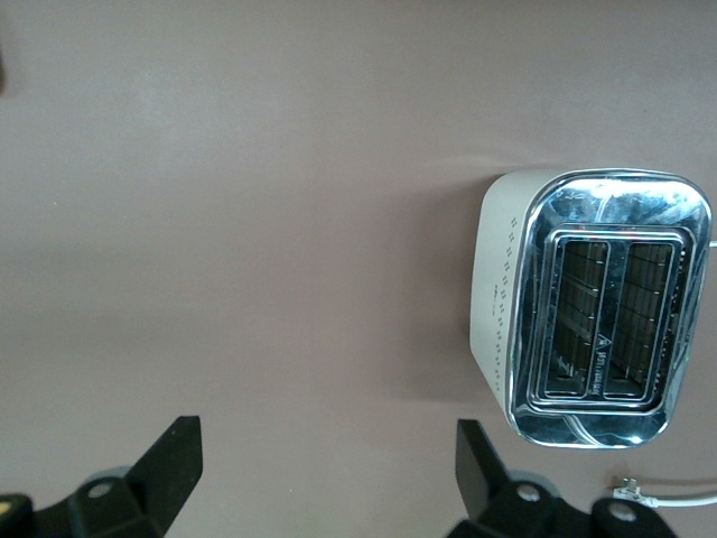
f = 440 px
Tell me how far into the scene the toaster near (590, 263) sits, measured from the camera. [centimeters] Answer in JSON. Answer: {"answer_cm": 36.3}
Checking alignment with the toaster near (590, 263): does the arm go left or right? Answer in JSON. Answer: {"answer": "right"}
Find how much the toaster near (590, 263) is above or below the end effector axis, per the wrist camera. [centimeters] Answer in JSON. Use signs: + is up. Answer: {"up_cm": 4.2}
